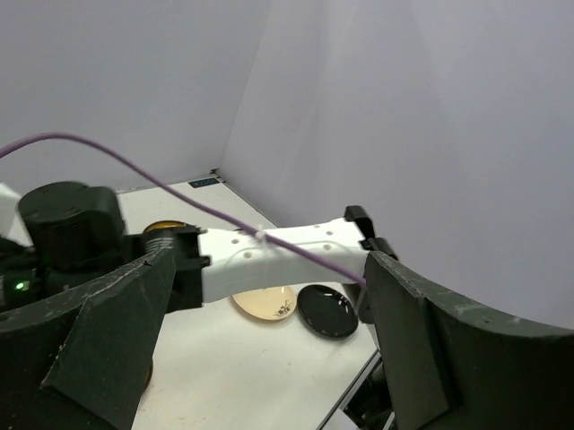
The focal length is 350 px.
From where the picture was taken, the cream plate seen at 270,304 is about 30.4 inches away.
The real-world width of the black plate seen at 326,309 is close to 5.9 inches.
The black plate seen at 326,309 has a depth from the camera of 32.0 inches.
